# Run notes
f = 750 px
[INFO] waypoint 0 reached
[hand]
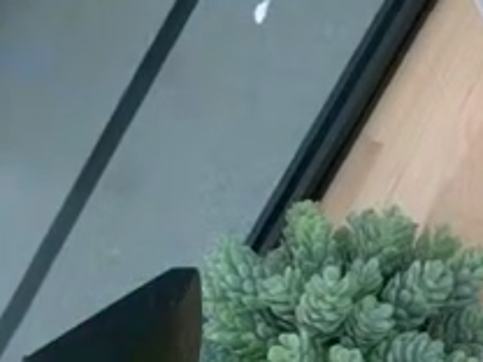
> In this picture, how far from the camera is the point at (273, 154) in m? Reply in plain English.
Its depth is about 1.55 meters.
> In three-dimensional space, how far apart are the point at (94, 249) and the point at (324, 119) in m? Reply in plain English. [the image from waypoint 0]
They're about 1.44 meters apart.
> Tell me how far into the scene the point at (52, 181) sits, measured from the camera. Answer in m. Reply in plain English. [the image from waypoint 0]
The point at (52, 181) sits about 1.96 meters away.
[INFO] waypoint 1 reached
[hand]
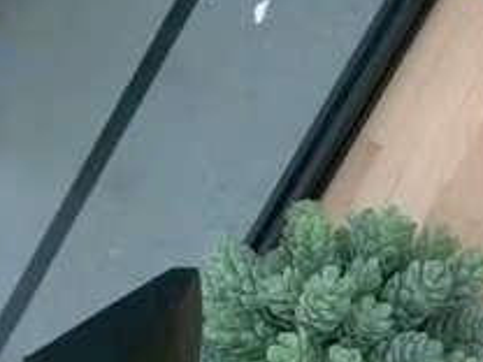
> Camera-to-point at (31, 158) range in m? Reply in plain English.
About 2.03 meters from the camera.
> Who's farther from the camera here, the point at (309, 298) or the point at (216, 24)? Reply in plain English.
The farther one is the point at (216, 24).
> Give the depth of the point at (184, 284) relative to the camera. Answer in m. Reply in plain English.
Somewhere near 0.10 meters.
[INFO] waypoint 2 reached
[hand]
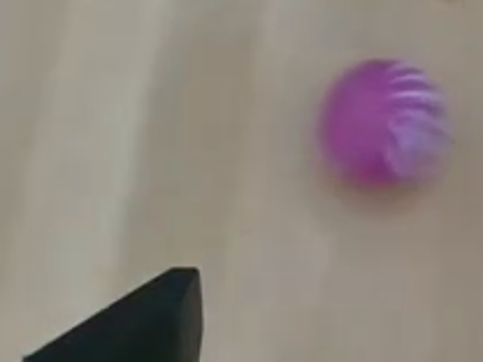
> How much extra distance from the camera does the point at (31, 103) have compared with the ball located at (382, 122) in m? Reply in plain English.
The gap is 0.06 meters.
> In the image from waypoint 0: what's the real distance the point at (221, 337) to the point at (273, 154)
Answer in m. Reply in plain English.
Approximately 1.26 meters.
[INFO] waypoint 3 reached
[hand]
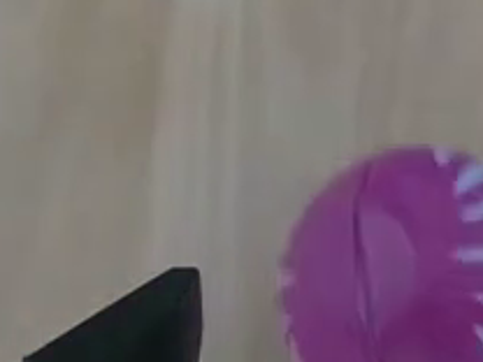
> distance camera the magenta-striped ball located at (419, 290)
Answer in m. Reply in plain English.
Somewhere near 0.13 meters.
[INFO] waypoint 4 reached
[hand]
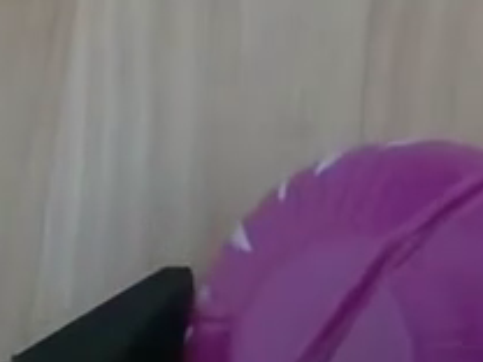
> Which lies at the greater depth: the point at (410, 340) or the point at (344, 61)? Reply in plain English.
My answer is the point at (344, 61).
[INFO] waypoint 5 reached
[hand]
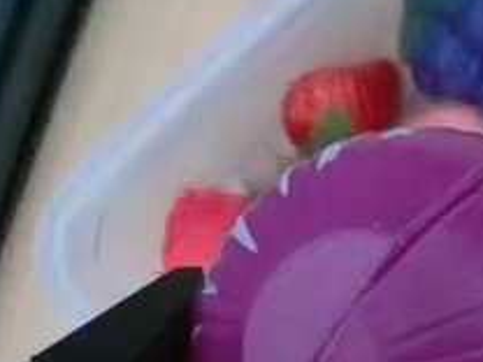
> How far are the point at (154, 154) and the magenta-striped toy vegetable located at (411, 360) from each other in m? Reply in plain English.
Roughly 0.14 meters in a straight line.
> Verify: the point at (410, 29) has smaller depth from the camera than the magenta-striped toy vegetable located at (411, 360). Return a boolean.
False
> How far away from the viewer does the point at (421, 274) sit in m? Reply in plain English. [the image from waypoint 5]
Estimated at 0.08 meters.
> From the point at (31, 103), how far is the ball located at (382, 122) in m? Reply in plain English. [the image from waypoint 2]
Around 0.17 meters, point to point.
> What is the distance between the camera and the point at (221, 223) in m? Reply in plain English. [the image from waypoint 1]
Maybe 1.58 meters.
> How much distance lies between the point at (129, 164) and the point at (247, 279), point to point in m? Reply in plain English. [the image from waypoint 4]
I get 0.04 meters.
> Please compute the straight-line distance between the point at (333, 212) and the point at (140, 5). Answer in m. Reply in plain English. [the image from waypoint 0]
About 1.59 meters apart.
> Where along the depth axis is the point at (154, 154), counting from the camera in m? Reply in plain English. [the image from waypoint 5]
0.21 meters.
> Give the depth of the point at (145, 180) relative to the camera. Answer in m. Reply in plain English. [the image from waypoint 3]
That's 0.18 meters.
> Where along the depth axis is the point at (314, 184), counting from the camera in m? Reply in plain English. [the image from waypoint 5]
I'd estimate 0.09 meters.
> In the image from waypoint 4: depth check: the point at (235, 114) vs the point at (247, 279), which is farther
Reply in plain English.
The farther one is the point at (235, 114).
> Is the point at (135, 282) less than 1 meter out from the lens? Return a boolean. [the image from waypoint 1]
False
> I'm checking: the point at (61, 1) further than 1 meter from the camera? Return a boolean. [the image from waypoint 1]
True
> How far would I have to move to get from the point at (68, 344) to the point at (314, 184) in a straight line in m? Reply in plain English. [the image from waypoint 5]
Best guess: 0.03 meters.
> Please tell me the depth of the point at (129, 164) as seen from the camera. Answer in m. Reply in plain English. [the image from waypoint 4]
Depth: 0.12 meters.
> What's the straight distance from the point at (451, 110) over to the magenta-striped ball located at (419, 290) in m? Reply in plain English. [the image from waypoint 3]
I'd say 0.06 meters.
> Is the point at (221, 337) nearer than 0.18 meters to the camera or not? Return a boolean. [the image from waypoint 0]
False
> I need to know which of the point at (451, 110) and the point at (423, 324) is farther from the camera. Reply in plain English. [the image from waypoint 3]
Probably the point at (451, 110).
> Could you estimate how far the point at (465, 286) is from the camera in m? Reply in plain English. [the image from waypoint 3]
The camera is 0.13 meters from the point at (465, 286).
